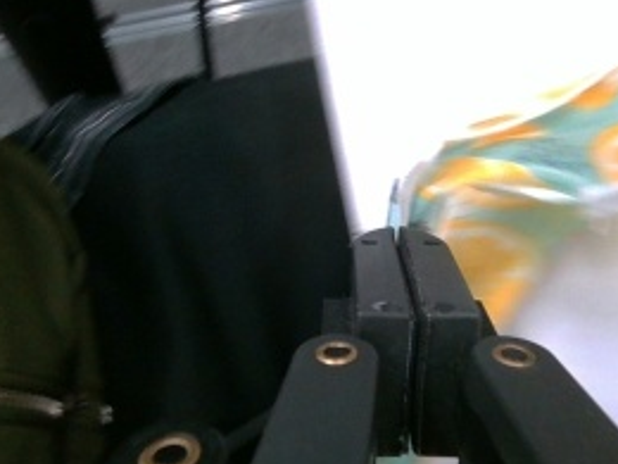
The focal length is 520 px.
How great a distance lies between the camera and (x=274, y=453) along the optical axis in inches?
2.06

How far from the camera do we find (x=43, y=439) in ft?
0.544

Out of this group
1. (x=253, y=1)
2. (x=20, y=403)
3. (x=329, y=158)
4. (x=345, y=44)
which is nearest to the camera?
(x=20, y=403)

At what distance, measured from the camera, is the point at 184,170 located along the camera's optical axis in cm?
24.7

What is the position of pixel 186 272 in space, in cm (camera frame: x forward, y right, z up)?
(22.4, -5.2, -1.7)

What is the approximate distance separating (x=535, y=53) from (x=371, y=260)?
12.7 centimetres

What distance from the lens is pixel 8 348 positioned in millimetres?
164

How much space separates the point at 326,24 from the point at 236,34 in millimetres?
920

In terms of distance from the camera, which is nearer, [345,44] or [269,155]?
[345,44]

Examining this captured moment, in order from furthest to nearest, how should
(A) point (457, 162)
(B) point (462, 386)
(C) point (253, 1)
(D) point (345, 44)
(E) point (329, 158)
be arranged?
1. (C) point (253, 1)
2. (E) point (329, 158)
3. (D) point (345, 44)
4. (A) point (457, 162)
5. (B) point (462, 386)

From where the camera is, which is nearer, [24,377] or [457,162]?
[457,162]

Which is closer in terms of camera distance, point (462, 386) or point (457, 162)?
point (462, 386)

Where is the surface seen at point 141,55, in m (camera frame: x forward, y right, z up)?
(1.127, -0.357, 0.377)

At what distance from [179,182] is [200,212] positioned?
2.0cm

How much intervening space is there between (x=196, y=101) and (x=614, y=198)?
8.26 inches

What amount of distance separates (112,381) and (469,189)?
0.522 ft

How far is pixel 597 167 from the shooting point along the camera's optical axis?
0.416ft

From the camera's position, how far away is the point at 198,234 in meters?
0.231

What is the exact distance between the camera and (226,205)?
23.6cm

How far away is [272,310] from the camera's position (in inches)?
8.47

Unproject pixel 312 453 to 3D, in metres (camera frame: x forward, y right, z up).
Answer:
(0.052, 0.000, -0.022)

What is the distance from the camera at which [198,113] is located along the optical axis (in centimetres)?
26.7

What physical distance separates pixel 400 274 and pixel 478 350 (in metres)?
0.024
